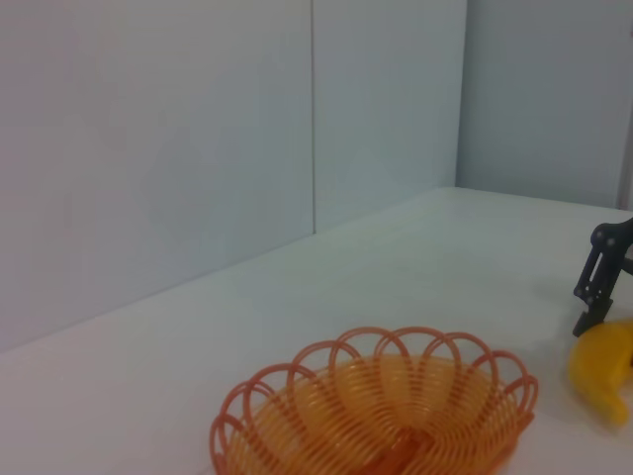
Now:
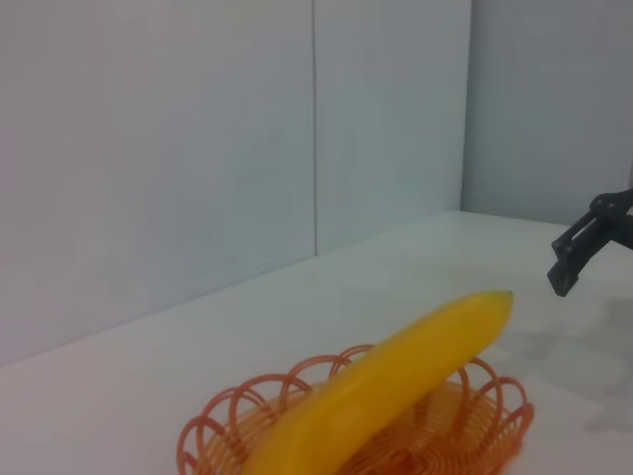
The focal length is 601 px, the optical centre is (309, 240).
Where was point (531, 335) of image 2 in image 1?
[526, 310]
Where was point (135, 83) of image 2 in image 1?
[131, 66]
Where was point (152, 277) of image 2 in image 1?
[153, 259]
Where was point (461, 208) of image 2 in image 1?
[456, 183]
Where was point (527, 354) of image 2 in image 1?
[522, 328]
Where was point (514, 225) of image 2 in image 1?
[508, 200]
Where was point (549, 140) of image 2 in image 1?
[542, 115]
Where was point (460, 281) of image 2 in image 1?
[455, 258]
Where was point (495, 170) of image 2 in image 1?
[488, 146]
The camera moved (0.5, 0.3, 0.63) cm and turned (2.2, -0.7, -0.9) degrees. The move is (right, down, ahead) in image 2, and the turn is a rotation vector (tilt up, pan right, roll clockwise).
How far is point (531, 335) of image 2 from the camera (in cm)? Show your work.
Match in image 1: (526, 310)
Lens distortion: small
Without the rotation = (526, 310) rotated by (-2.2, 0.7, 0.9) degrees = (534, 337)
Parallax in x = 534 − 531 = 3 px, too small to triangulate
Depth ≈ 48.8 cm
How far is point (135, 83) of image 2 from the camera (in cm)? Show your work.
Match in image 1: (131, 66)
Lens distortion: small
Without the rotation = (131, 66) rotated by (-2.2, 0.7, 0.9) degrees = (143, 89)
Parallax in x = 143 − 135 = 8 px, too small to triangulate
Depth ≈ 48.1 cm
